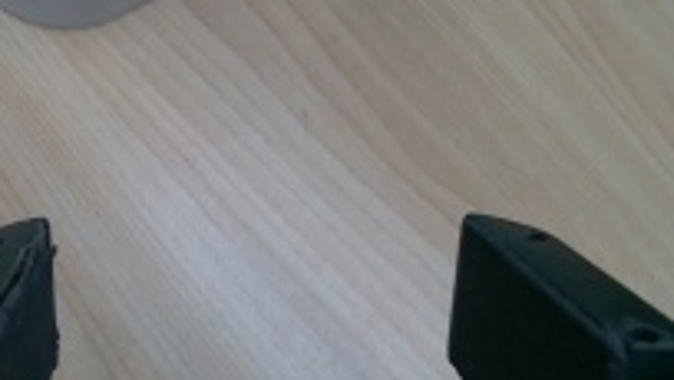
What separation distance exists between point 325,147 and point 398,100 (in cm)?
3.4

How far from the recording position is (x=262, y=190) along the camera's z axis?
0.205 metres

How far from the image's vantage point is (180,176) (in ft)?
0.641

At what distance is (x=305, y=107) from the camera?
0.224m

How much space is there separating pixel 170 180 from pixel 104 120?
2.5cm

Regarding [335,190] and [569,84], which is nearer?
[335,190]

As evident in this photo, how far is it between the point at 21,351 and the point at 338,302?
0.131 meters

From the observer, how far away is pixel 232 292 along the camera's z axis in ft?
0.619

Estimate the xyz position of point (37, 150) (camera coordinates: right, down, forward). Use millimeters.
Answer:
(-79, -11, 180)

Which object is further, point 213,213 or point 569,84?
point 569,84

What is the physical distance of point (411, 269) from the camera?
0.217 meters

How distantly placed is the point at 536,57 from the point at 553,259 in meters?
0.198

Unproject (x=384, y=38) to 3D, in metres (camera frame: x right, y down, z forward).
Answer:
(0.015, -0.051, 0.249)

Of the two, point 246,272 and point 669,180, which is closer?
point 246,272

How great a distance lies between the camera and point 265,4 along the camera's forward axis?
9.19 inches

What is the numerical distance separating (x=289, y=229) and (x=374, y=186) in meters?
0.033

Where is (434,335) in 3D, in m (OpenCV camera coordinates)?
(0.026, 0.041, 0.211)

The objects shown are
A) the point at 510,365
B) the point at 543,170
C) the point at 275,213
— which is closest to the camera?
the point at 510,365

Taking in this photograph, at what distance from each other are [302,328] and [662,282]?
13.0cm

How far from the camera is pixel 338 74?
234 mm

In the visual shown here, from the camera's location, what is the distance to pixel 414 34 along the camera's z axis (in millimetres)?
256

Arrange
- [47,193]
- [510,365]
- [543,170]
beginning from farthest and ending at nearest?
[543,170] > [47,193] > [510,365]

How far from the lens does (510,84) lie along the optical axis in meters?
0.265
